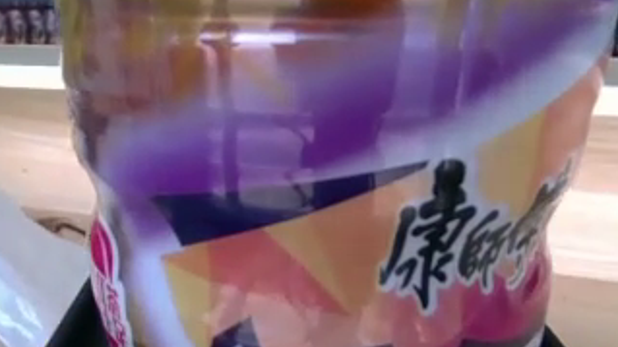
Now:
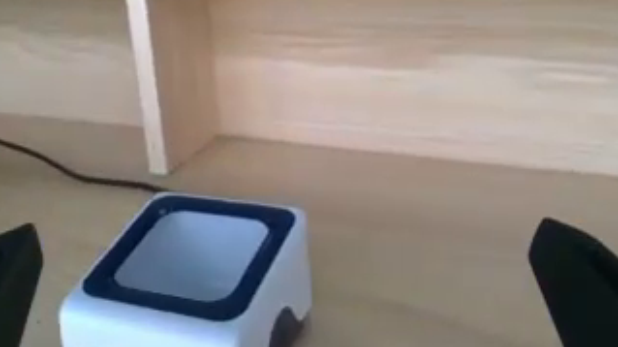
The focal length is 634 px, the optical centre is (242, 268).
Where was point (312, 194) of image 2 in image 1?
hidden
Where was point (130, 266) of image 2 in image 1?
out of view
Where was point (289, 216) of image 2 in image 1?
out of view
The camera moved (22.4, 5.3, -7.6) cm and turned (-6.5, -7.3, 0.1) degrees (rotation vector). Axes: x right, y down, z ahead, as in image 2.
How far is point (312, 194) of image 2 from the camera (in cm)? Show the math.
In image 1: hidden, so can't triangulate
Depth ≈ 51.4 cm
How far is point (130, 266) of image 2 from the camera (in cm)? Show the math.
In image 1: out of view, so can't triangulate
Depth ≈ 32.7 cm
